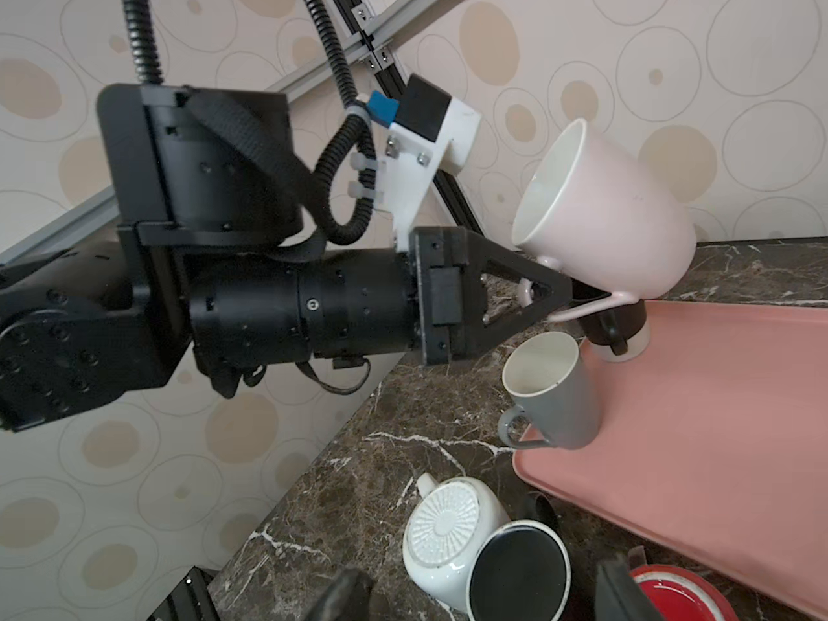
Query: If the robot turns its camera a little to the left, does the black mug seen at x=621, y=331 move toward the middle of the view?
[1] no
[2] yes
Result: 1
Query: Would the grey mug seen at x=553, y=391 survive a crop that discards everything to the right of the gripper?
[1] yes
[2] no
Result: 2
